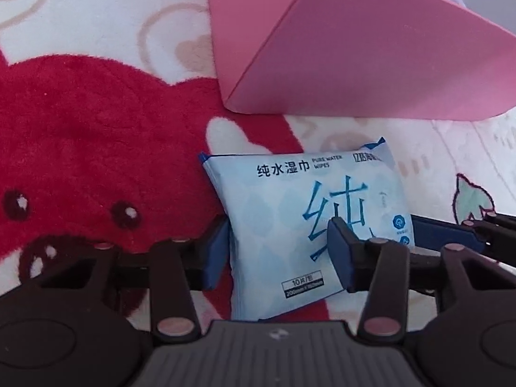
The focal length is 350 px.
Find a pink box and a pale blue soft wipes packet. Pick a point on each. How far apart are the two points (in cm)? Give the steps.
Pink box: at (316, 32), depth ≈ 13.3 cm
Pale blue soft wipes packet: at (279, 201), depth ≈ 14.8 cm
Difference across the image ≈ 7.0 cm
Depth difference = 14.8 - 13.3 = 1.5 cm
Total distance = sqrt(difference across the image^2 + depth difference^2) = sqrt(7.0^2 + 1.5^2) = 7.2 cm
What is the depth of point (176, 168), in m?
0.160
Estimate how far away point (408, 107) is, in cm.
23.1
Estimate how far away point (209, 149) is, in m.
0.173
